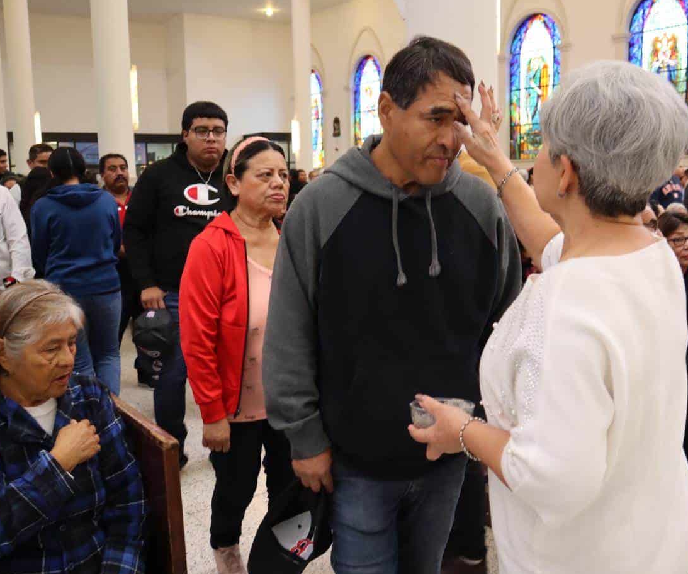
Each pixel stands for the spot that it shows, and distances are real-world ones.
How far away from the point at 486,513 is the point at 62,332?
200cm

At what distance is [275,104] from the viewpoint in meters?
20.1

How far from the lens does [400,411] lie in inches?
63.4

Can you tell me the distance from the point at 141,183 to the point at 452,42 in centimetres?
164

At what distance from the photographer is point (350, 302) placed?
5.30ft

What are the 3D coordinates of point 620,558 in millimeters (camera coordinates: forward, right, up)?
(1198, 468, -460)

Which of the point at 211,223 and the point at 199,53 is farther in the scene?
the point at 199,53

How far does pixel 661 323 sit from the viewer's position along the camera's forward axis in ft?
3.70

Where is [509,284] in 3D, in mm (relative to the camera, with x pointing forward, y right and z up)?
(1836, 431, 6)

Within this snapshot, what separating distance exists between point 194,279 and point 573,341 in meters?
1.61

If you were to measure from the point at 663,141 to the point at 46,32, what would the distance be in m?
19.8

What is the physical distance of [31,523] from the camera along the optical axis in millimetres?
1663

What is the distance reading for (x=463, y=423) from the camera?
1.29m

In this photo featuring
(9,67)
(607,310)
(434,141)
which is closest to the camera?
(607,310)

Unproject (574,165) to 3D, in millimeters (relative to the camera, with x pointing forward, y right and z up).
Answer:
(1150, 375, 197)

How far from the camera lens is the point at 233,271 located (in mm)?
2412

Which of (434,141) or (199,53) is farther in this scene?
(199,53)

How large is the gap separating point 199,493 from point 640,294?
9.26 feet

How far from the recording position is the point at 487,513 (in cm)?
311

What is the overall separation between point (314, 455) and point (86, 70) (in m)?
19.3

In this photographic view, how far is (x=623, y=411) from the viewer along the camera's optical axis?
108cm

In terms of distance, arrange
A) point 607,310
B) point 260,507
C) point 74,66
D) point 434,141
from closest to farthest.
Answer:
1. point 607,310
2. point 434,141
3. point 260,507
4. point 74,66

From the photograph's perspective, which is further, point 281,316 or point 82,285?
point 82,285
